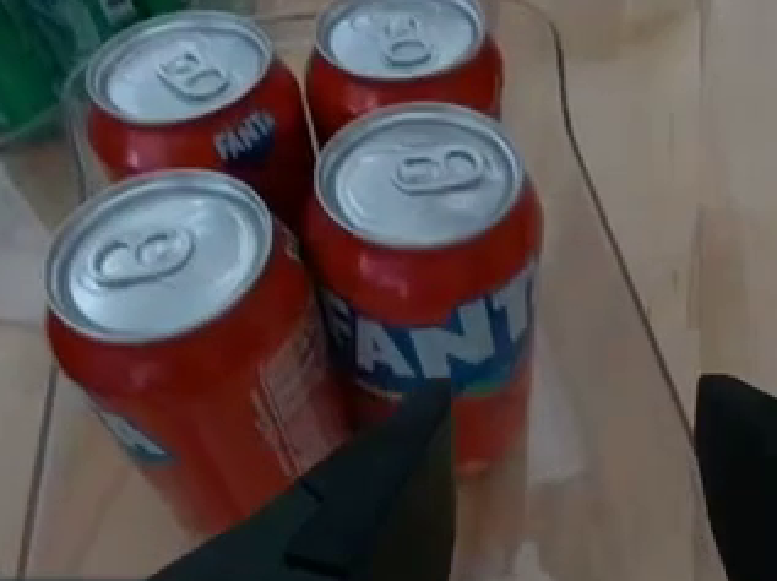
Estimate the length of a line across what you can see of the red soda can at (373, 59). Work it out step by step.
Real span ≈ 5.7 cm
Edges: (308, 70), (495, 41)
Span in the image = √((495 - 308)² + (70 - 41)²) = 189 px
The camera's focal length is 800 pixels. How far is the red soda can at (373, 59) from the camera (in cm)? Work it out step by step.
Distance = focal length × real span / span in the image = 800 × 5.7 / 189 = 24.1 cm
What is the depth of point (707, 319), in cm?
33.4
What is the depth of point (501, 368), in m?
0.231
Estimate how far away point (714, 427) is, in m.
0.097
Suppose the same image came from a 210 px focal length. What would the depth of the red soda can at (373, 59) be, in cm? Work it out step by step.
Distance = focal length × real span / span in the image = 210 × 5.7 / 189 = 6.3 cm
